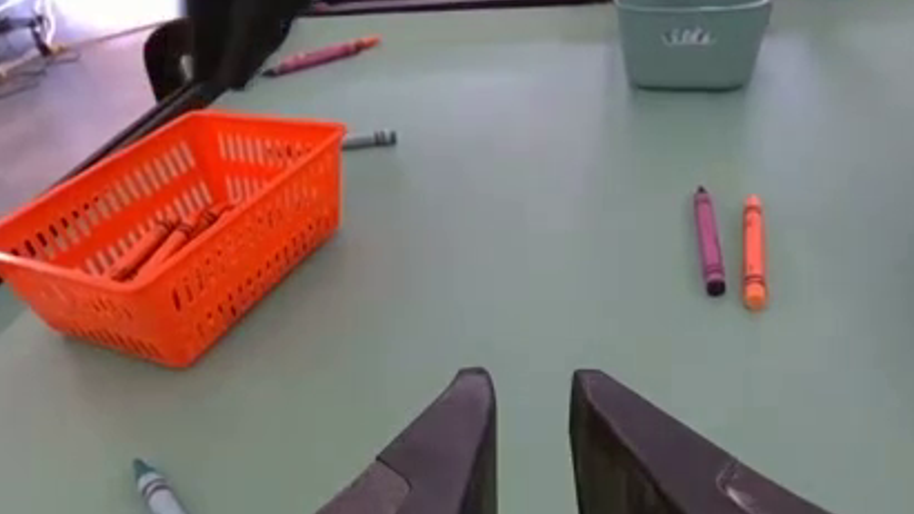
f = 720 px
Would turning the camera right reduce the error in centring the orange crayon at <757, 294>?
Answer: Yes.
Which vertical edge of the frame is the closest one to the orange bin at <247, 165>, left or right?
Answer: Left.
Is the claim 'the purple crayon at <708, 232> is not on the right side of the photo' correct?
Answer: No.
